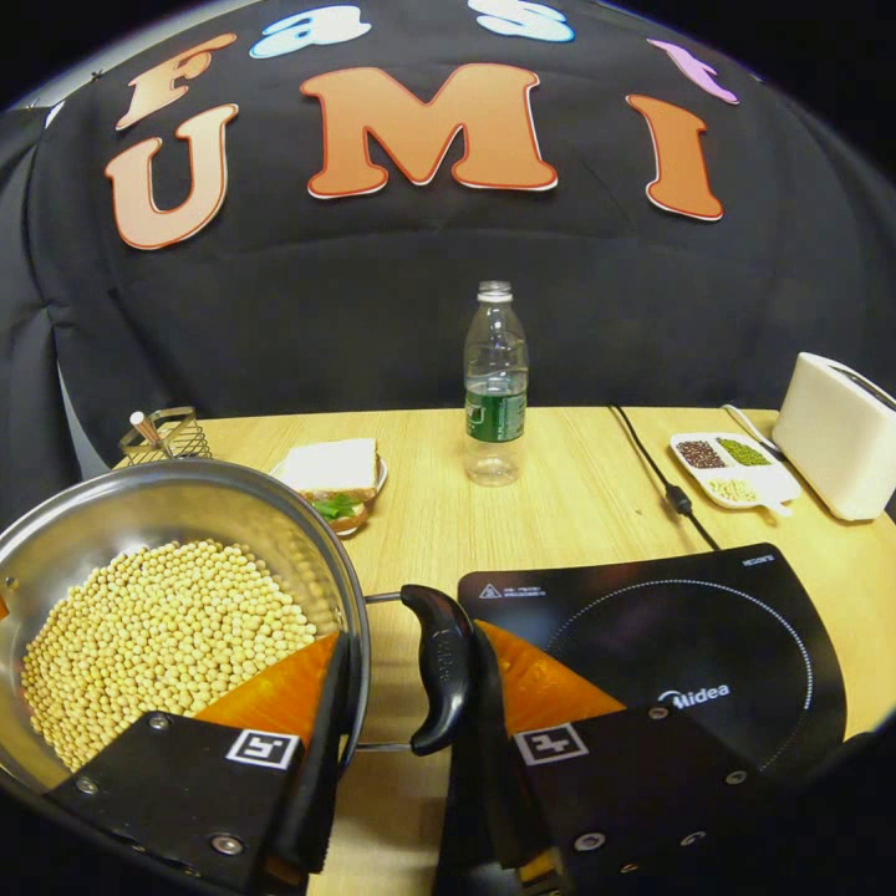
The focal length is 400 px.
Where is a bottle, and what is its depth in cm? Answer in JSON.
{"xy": [494, 340], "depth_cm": 34.4}
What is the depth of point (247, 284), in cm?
55.5
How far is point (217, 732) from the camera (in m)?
0.063
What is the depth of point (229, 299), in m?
0.572
